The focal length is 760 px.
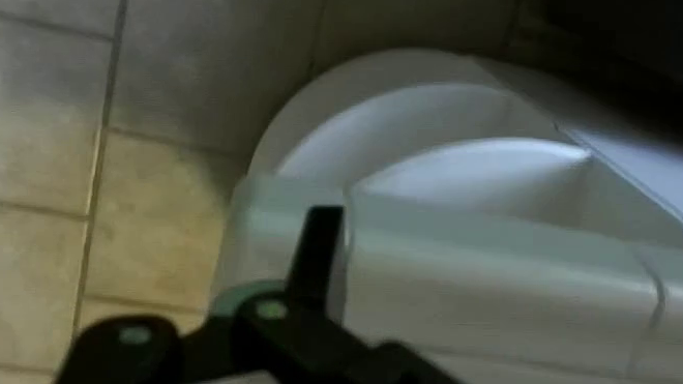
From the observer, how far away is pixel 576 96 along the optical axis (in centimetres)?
104.5

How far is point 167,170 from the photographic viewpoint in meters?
1.262

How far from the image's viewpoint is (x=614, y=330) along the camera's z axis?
363 mm

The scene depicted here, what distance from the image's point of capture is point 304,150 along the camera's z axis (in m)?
0.948

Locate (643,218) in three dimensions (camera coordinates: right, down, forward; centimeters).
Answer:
(23.9, 2.1, 58.5)

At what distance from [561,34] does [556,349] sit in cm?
98.1

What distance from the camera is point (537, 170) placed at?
2.248ft

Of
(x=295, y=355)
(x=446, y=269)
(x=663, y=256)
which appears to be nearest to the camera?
(x=295, y=355)

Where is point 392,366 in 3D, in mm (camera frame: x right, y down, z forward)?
(7, 22, 96)

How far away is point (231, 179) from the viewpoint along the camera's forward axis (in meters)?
1.278

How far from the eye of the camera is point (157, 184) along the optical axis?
1269mm

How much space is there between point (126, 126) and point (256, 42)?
0.244 meters

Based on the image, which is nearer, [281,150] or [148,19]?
[281,150]

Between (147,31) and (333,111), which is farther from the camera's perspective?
(147,31)

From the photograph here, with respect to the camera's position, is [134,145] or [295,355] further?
[134,145]

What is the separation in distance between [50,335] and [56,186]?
0.892 feet

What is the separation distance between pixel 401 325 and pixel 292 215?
0.241 feet

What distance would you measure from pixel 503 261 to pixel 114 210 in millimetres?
1029

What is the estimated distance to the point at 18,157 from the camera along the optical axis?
123.0 cm

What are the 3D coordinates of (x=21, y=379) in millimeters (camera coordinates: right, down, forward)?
(-545, 320, 1371)

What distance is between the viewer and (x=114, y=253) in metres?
1.305

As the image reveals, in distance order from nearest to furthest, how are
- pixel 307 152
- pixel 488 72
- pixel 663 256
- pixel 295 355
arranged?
pixel 295 355 → pixel 663 256 → pixel 307 152 → pixel 488 72

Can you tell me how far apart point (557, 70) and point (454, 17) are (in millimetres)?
205
